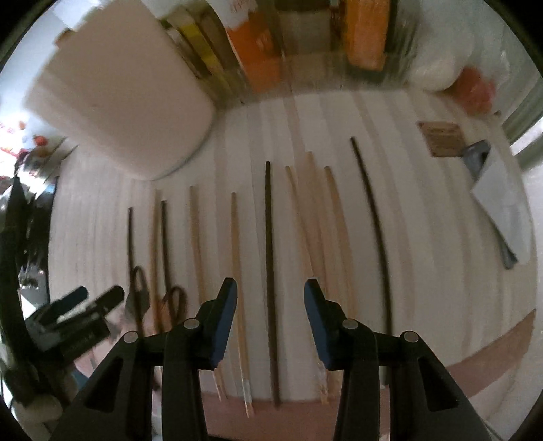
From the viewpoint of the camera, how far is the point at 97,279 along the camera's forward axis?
22.3 centimetres

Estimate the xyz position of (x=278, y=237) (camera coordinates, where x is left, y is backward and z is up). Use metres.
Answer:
(-0.005, -0.179, -0.007)

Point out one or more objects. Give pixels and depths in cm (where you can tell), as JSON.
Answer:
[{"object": "pale chopstick", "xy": [237, 271], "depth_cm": 18.1}, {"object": "tall white container", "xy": [118, 101], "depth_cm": 10.4}, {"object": "cleaver", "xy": [499, 210]}, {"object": "small brown card", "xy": [441, 139], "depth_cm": 15.8}]

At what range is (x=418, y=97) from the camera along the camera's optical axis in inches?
6.61

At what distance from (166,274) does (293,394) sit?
17.6 centimetres

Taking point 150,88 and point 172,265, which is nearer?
point 150,88

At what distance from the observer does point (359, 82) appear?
17.9 centimetres

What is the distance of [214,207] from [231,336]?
0.123 metres

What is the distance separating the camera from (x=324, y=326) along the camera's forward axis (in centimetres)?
7.2

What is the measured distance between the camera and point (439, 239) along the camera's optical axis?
149 mm

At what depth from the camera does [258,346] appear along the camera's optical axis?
0.167 m

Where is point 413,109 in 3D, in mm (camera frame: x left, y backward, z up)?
(-161, -168, 138)

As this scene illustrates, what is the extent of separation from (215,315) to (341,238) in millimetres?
124

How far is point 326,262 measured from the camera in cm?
16.7

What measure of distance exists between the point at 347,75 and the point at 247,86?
112mm

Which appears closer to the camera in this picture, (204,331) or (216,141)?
(204,331)

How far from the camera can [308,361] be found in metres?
0.156

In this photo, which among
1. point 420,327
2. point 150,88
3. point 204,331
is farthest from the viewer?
point 420,327
